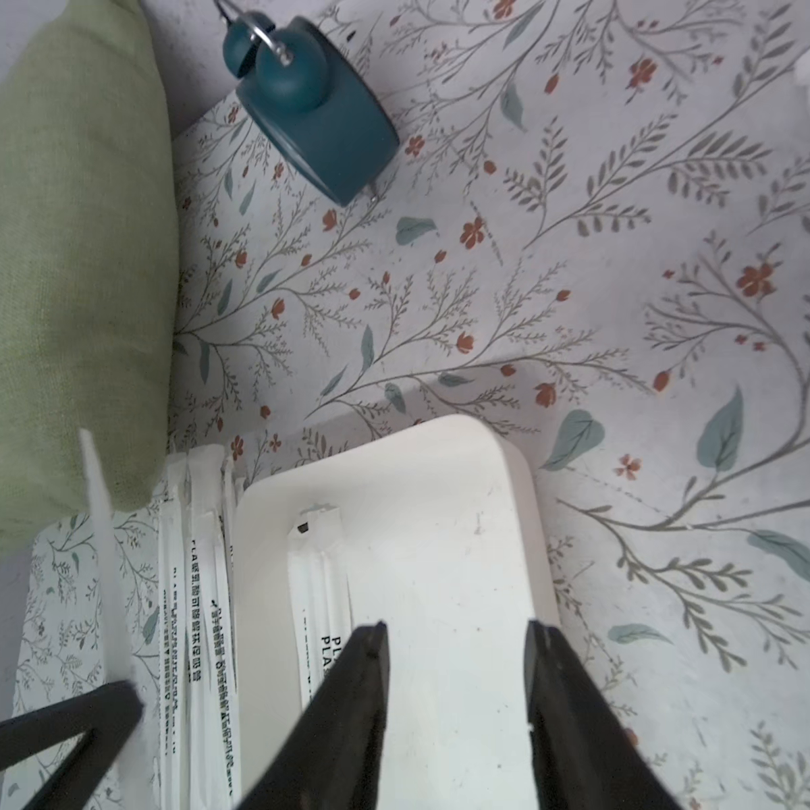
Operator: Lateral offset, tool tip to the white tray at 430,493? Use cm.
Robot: 1.5 centimetres to the left.
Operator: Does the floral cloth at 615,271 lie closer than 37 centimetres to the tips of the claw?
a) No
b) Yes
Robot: b
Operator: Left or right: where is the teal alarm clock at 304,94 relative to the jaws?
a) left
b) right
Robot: a
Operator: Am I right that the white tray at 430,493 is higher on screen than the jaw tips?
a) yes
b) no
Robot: a
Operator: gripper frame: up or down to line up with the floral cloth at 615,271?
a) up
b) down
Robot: a
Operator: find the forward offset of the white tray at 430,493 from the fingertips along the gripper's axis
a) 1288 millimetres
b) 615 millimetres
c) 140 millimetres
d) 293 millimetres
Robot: c
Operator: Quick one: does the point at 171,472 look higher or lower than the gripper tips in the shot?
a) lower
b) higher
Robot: b
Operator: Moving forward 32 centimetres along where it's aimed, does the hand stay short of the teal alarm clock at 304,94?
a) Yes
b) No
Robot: b
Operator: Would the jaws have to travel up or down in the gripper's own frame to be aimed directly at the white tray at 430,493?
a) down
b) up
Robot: a
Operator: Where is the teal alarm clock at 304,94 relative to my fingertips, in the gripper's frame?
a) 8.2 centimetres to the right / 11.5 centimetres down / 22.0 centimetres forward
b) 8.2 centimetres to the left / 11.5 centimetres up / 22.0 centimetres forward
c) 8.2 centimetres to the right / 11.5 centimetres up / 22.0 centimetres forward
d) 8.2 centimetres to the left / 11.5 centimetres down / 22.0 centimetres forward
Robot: b
